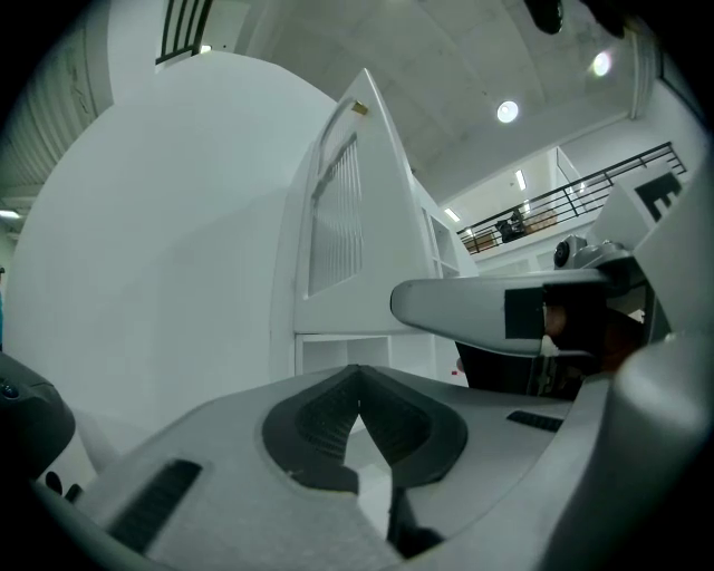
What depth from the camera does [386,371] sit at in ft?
0.313

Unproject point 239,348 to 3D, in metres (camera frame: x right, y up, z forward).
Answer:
(-0.353, -0.194, 0.423)

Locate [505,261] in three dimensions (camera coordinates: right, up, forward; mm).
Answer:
(3459, 514, 3176)

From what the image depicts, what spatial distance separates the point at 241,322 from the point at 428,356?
101.3 centimetres

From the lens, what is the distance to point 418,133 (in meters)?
3.284

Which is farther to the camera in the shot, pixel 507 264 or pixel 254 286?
pixel 507 264

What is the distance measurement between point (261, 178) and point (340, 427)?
813 millimetres

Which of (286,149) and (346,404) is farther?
(286,149)

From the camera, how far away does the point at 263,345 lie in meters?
0.466

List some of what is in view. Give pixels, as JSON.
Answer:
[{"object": "cabinet door", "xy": [336, 213]}, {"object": "ceiling light", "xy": [508, 110]}]

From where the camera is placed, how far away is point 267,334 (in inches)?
18.94

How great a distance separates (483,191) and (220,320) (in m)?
5.841

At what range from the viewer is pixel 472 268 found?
6.630 ft

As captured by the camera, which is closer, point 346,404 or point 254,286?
point 346,404

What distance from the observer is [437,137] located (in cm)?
333.3

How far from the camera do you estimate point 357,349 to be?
58.1cm

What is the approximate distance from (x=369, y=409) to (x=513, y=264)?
4.738 m

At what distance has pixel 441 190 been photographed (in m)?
4.139
